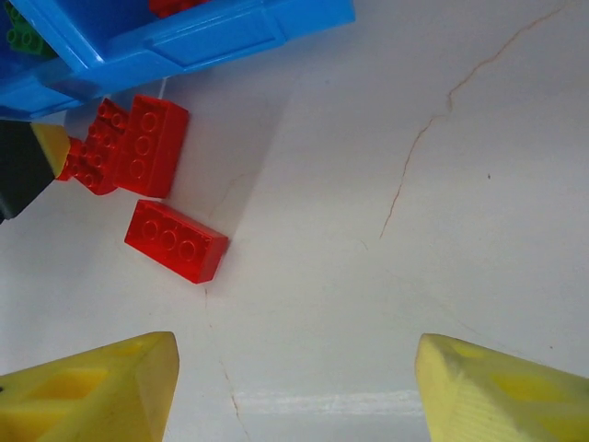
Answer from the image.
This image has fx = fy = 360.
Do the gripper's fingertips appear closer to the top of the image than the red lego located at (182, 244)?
no

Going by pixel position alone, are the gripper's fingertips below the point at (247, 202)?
yes

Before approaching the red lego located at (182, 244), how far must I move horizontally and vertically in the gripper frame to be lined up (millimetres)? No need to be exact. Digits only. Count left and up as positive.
[+72, -43]

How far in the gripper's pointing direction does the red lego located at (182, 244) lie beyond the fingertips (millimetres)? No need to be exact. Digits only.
128

